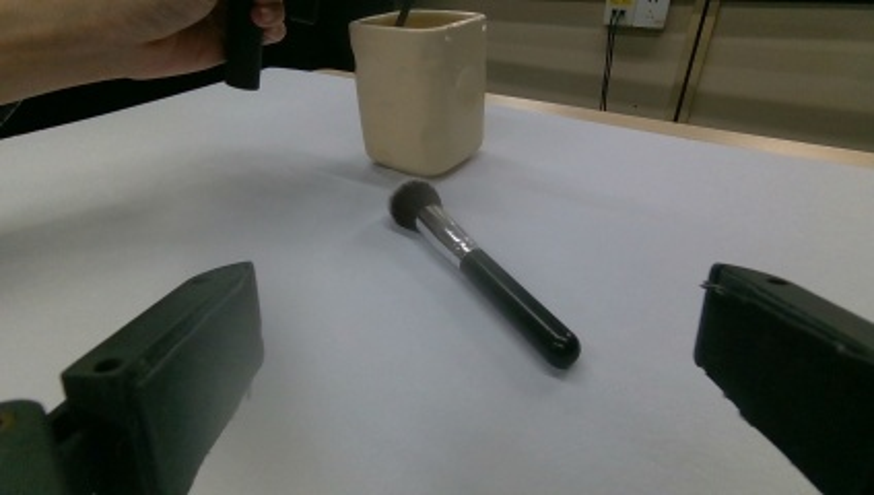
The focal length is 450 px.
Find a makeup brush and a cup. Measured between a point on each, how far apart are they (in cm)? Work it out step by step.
Makeup brush: pixel (419, 215), depth: about 28.0 cm
Cup: pixel (419, 58), depth: about 29.7 cm
Offset across the image: about 10.6 cm
Depth offset = 29.7 - 28.0 = 1.7 cm
Straight-line distance = sqrt(offset across the image^2 + depth offset^2) = sqrt(10.6^2 + 1.7^2) = 10.7 cm
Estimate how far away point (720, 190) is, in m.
0.319
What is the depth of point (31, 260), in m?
0.284
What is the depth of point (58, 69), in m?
0.254
